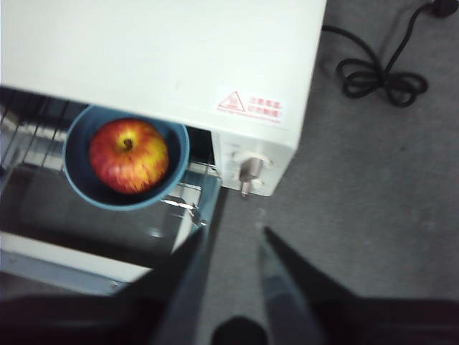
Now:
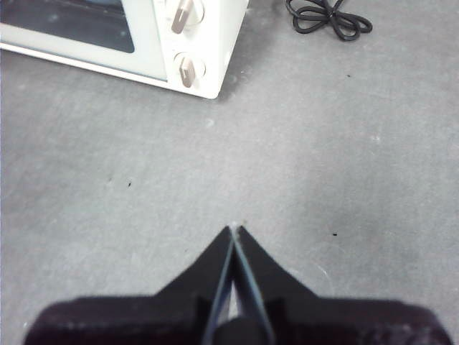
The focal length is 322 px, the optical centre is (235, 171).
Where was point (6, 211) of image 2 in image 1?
hidden
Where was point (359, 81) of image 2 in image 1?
[413, 155]
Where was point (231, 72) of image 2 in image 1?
hidden
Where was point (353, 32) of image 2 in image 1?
[408, 95]
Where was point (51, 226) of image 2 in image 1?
hidden
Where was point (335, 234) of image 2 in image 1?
hidden
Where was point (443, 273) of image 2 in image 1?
out of view
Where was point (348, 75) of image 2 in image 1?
[402, 148]
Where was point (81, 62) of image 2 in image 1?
hidden
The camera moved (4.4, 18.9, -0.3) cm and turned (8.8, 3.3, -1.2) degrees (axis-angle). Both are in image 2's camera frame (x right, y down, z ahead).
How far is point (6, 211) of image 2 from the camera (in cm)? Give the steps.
In image 1: hidden, so can't triangulate
Depth by eye ≈ 35.9 cm
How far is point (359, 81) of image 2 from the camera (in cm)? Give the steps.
In image 1: (413, 155)
Lens distortion: small
Corrected for the turn = (413, 155) rotated by (-8.8, -3.3, 1.2) degrees = (390, 208)
Parallax in y = 208 - 81 = 127 px
Pixels from centre = 208 - 171 = 37 px
Depth = (focal length × move down - pixels from centre × move ahead) / parallax = (322 × 18.9 - 37 × (-0.3)) / 127 = (6085.8 - (-11.1)) / 127 = 6096.9 / 127 = 48.0 cm
